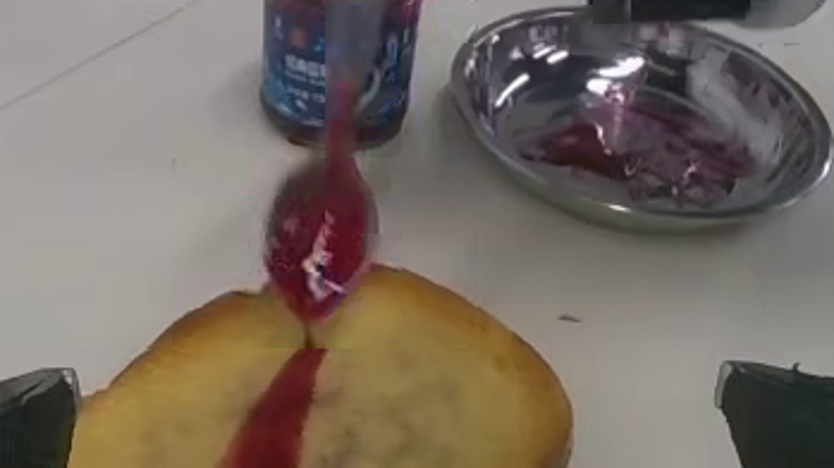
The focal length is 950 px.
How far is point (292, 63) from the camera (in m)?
0.329
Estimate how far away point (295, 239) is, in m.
0.251
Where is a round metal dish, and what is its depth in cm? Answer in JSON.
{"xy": [641, 125], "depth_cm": 36.2}
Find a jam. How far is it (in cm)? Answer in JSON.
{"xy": [259, 466], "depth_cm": 22.4}
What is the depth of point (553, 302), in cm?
30.1
